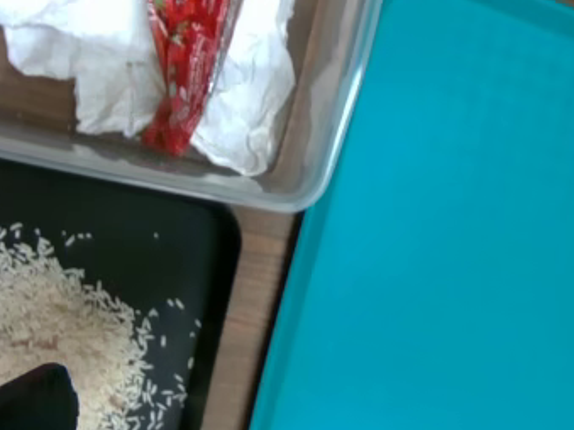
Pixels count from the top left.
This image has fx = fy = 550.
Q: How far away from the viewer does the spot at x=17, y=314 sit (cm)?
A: roughly 32.5 cm
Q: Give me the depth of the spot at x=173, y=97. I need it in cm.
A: roughly 28.6 cm
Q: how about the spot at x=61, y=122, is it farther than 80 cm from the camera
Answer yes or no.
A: no
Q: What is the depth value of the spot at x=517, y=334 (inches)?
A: roughly 14.7 in
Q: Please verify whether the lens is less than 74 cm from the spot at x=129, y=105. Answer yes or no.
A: yes
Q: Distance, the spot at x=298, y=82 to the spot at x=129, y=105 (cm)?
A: roughly 9.8 cm
